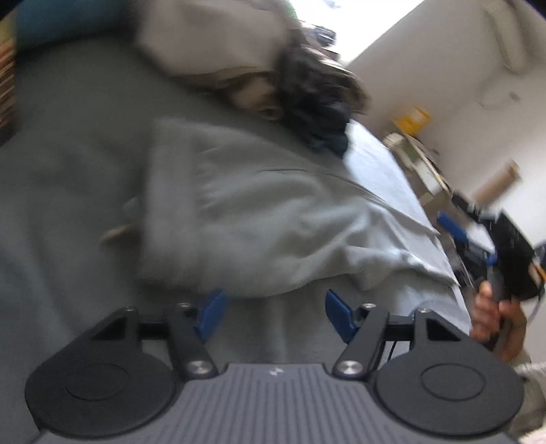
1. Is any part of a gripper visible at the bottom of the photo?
Yes, black gripper parts.
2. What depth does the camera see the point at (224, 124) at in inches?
Around 13.0 inches.
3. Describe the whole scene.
A light grey piece of clothing or cloth lies on a grey fabric surface that looks like a bed, with black gripper parts along the bottom edge. Dark and pale items are blurred near the top, and another dark mechanical arm or gripper reaches in from the right. The whole picture is somewhat blurry.
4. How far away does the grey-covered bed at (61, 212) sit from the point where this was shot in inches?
Its depth is about 5.4 inches.
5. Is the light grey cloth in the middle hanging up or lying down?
It is lying down on the grey surface.
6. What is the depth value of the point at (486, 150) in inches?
63.7 inches or so.
